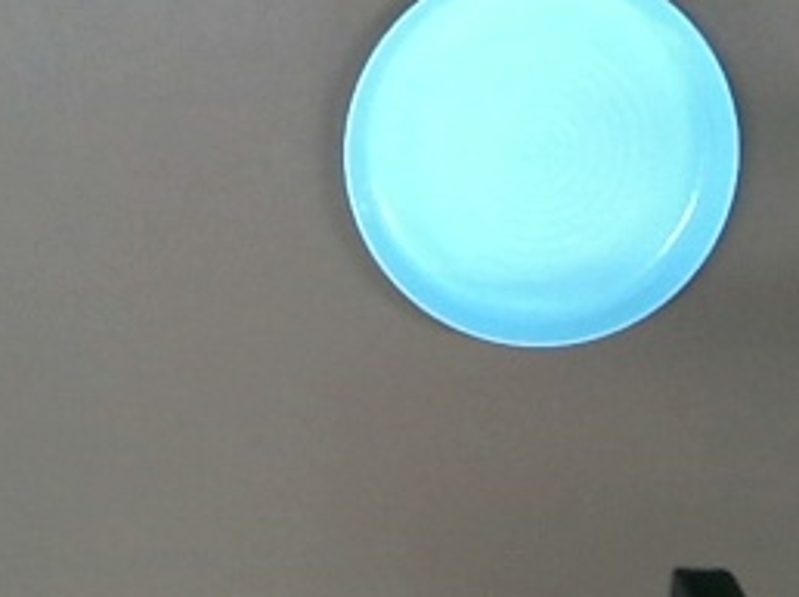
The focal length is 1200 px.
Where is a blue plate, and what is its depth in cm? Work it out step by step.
Pixel: (543, 153)
Endpoints: (342, 153), (741, 153)
Span in the image = 741 - 342 = 399 px
Actual span ≈ 19.0 cm
Depth = focal length × actual span / span in the image = 1200 × 19.0 / 399 = 57.1 cm
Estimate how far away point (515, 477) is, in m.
0.612
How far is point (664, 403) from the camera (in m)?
0.603
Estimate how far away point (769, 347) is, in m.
0.596
